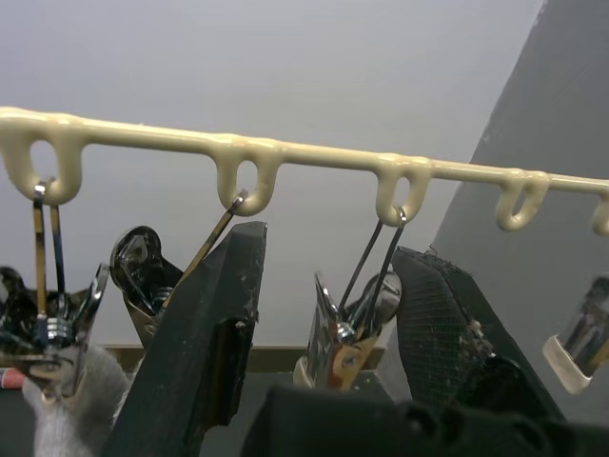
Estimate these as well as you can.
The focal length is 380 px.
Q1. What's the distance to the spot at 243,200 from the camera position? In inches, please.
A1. About 4.4 inches.

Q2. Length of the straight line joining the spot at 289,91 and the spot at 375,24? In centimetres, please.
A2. About 17.1 centimetres.

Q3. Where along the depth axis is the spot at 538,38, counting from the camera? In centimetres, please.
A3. About 66.6 centimetres.

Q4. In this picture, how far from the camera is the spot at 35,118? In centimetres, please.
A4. About 9.1 centimetres.

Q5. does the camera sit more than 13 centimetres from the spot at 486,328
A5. No.

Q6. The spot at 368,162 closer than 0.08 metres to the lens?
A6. No.

